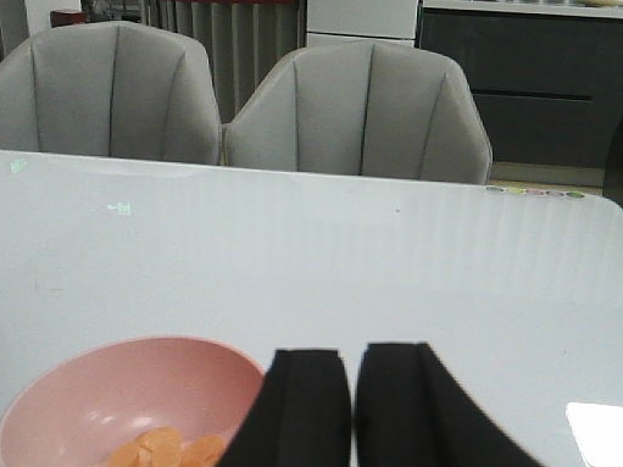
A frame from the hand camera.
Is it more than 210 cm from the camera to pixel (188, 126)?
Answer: no
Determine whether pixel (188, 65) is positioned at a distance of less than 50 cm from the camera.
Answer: no
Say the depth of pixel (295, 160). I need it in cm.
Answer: 113.9 cm
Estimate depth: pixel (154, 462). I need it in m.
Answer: 0.354 m
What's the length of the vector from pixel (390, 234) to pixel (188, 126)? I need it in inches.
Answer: 22.0 in
